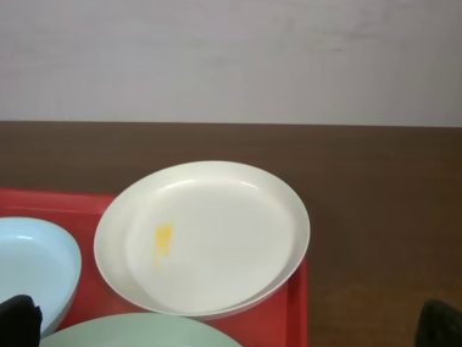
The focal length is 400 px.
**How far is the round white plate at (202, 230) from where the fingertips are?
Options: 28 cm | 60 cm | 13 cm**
28 cm

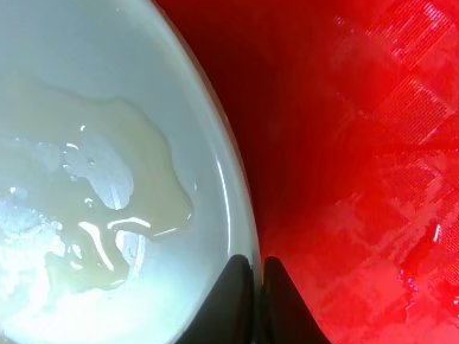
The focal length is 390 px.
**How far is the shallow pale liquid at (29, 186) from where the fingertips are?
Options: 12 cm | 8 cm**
8 cm

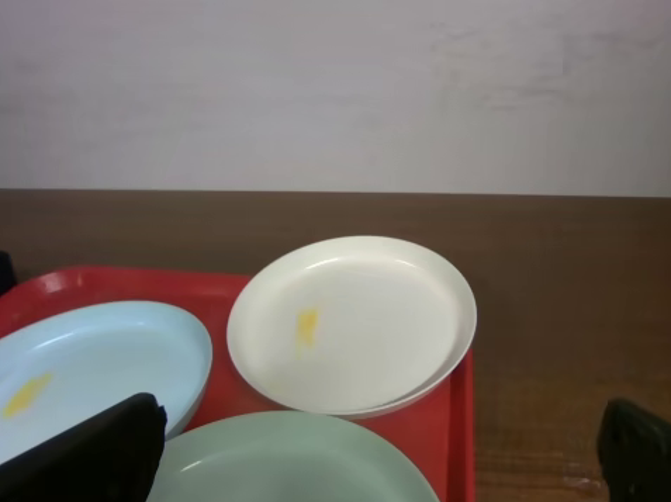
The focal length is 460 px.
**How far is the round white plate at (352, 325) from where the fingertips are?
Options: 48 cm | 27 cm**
27 cm

